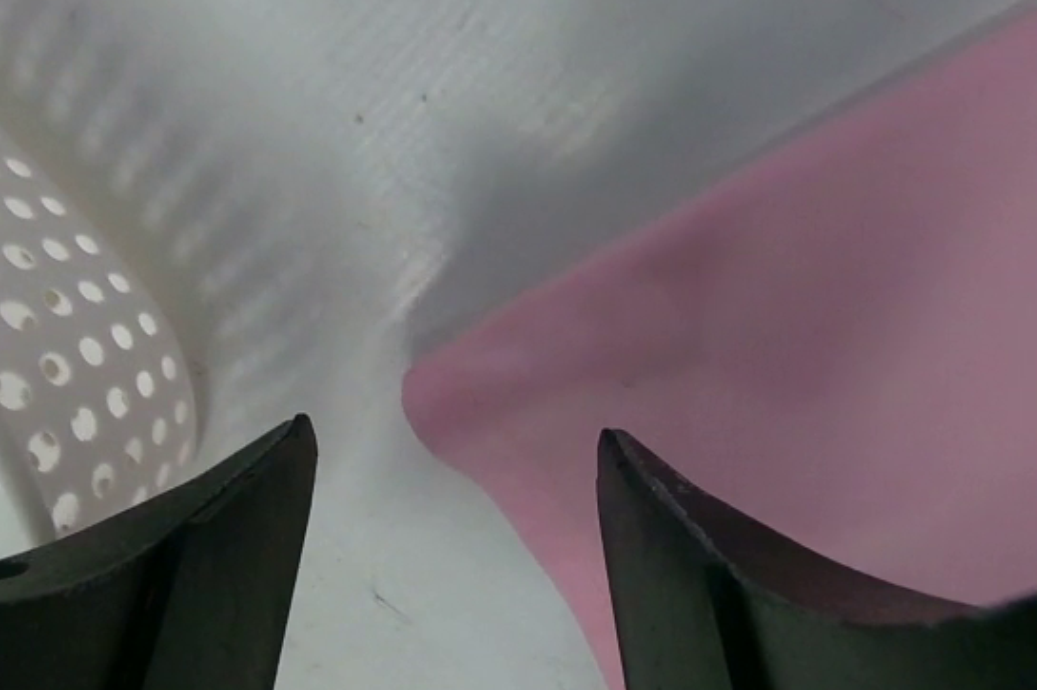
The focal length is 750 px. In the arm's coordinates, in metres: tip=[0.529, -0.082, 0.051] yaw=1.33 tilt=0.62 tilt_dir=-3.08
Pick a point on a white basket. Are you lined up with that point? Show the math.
White basket: at (37, 402)
Where the gripper would land, going straight down: (490, 389)
Error right in the image ~ -0.067 m
Error up in the image ~ 0.014 m
Image right, in the arm's axes = (cos(yaw), sin(yaw)) = (cos(1.33), sin(1.33)) = (0.238, 0.971)
Image up, in the arm's axes = (-sin(yaw), cos(yaw)) = (-0.971, 0.238)
Move = error right * image right + error up * image up = -0.067 * (0.238, 0.971) + 0.014 * (-0.971, 0.238) = (-0.030, -0.062) m
Target = tip + move = (0.529, -0.082) + (-0.030, -0.062) = (0.499, -0.144) m
Length of the move = sqrt((-0.030)**2 + (-0.062)**2) = 0.069 m
Lined up (within 0.02 m)? 0.069 >= 0.02, so no
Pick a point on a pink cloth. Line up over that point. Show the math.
Pink cloth: at (849, 339)
Where the gripper would land, going straight down: (490, 389)
Error right in the image ~ 0.078 m
Error up in the image ~ 0.018 m
Image right, in the arm's axes = (cos(yaw), sin(yaw)) = (cos(1.33), sin(1.33)) = (0.238, 0.971)
Image up, in the arm's axes = (-sin(yaw), cos(yaw)) = (-0.971, 0.238)
Move = error right * image right + error up * image up = 0.078 * (0.238, 0.971) + 0.018 * (-0.971, 0.238) = (0.001, 0.080) m
Target = tip + move = (0.529, -0.082) + (0.001, 0.080) = (0.530, -0.002) m
Length of the move = sqrt(0.001**2 + 0.080**2) = 0.080 m
Lined up to begin with (within 0.02 m)? 0.080 >= 0.02, so no
